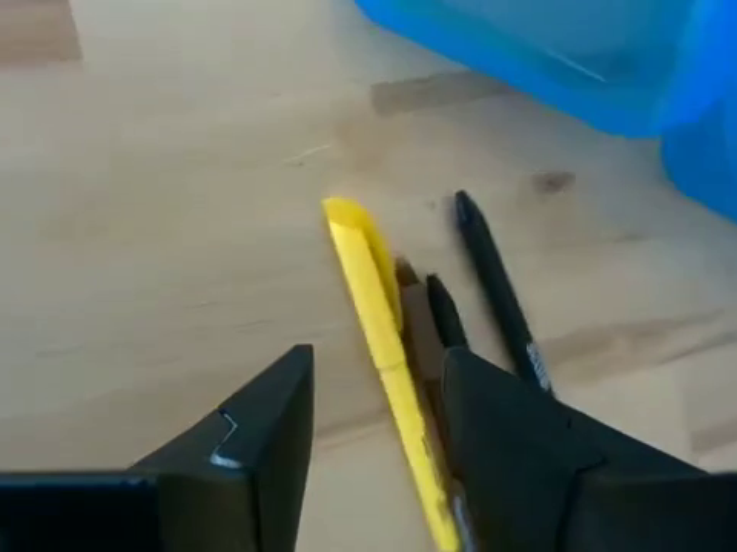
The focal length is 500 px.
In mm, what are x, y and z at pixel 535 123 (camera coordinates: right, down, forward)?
(66, -61, 204)

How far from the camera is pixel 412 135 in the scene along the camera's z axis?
0.19 meters

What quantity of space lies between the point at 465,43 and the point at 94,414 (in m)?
0.18

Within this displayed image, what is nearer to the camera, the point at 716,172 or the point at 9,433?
the point at 9,433

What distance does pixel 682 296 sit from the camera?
0.734 feet

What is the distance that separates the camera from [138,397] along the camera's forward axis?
16.5 cm

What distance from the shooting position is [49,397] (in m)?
0.16

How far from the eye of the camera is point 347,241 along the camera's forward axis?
17.6 centimetres

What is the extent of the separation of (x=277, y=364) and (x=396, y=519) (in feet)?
0.41

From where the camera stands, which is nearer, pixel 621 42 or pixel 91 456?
pixel 91 456

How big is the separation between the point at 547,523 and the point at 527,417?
0.01 meters

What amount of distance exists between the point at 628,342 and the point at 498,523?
163mm

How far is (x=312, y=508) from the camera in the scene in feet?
0.60

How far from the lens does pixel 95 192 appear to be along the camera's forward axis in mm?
161

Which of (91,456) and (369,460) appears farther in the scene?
(369,460)

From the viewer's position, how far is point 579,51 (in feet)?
0.68

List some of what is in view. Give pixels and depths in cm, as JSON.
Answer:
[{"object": "yellow pen", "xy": [380, 331], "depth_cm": 18.1}]

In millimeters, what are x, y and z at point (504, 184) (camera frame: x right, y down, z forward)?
(53, -36, 201)
